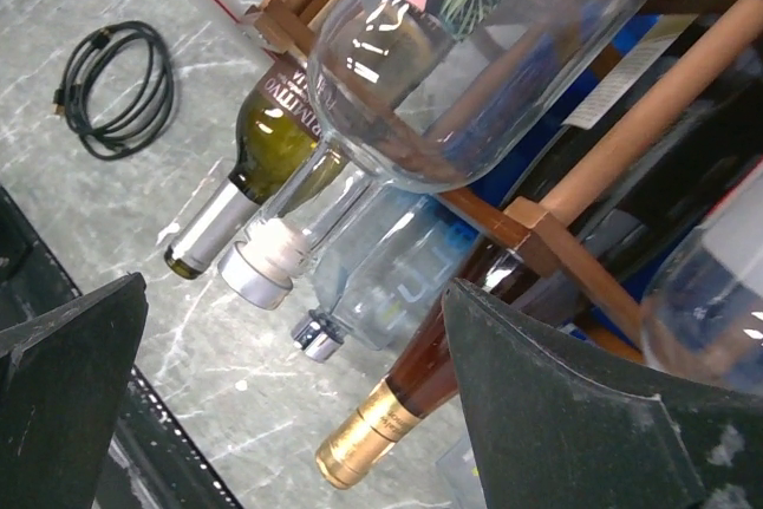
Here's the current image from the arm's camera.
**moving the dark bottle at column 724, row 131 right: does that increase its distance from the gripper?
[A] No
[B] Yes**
B

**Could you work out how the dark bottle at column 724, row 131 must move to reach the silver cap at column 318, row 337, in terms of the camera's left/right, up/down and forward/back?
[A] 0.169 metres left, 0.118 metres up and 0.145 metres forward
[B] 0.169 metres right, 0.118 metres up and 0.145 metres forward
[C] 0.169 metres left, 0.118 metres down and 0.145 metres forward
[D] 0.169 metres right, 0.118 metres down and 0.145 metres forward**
C

